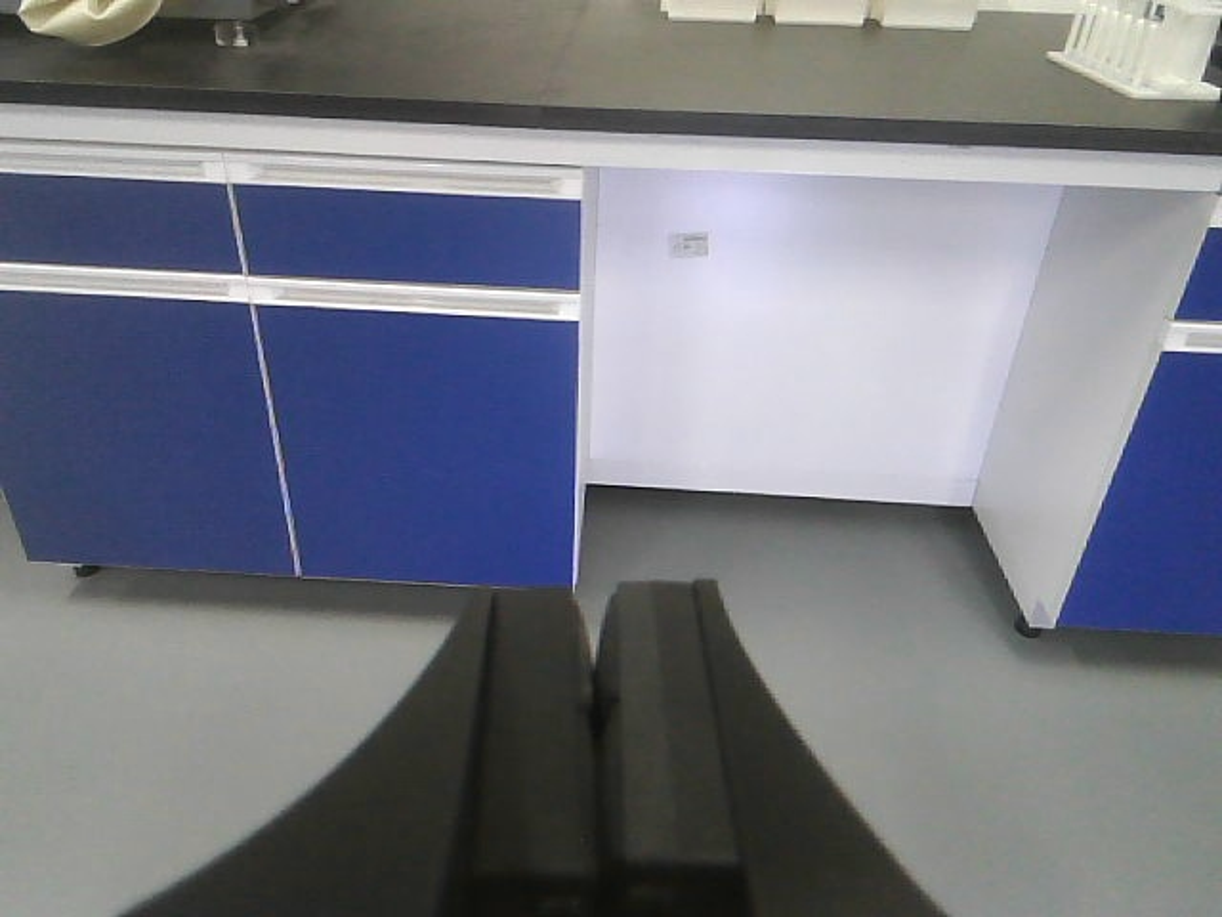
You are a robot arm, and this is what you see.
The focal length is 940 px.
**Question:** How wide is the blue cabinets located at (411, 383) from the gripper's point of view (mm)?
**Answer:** 370 millimeters

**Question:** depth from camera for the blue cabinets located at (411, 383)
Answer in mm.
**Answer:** 1145 millimeters

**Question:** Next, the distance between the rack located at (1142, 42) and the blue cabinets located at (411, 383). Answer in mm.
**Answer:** 916 millimeters

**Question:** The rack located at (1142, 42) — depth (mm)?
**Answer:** 1063 millimeters

